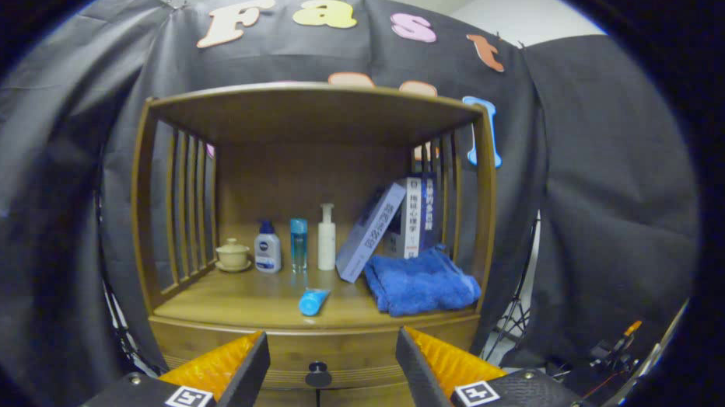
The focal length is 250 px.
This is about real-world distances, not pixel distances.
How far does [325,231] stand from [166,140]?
1.847 feet

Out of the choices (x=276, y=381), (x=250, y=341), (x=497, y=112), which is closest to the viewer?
(x=250, y=341)

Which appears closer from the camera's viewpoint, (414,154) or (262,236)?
(262,236)

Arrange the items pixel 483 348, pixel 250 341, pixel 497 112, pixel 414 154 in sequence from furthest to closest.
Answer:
pixel 483 348 → pixel 497 112 → pixel 414 154 → pixel 250 341

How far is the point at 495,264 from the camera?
87.2cm

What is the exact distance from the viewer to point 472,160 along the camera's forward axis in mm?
806

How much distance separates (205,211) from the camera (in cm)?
55.4

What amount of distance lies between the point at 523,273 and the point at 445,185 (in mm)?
832

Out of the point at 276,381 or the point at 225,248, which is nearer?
the point at 276,381

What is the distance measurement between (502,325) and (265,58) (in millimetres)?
1672

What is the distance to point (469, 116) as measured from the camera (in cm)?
41.7

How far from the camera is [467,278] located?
37.2 centimetres

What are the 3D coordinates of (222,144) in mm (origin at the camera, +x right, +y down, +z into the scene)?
(-353, -191, 577)

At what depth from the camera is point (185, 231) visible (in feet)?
1.357

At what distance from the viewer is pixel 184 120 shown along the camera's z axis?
0.367 m

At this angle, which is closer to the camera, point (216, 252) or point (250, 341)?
point (250, 341)

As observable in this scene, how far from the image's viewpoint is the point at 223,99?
0.319 m

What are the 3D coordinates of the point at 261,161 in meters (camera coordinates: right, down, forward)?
(-0.262, -0.134, 0.634)

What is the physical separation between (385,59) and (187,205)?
784 millimetres

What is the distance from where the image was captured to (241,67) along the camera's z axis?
630mm

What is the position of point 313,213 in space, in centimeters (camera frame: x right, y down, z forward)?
(-12.9, 2.8, 66.0)

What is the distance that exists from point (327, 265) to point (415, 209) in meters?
0.263

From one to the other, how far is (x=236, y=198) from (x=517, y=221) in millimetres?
992
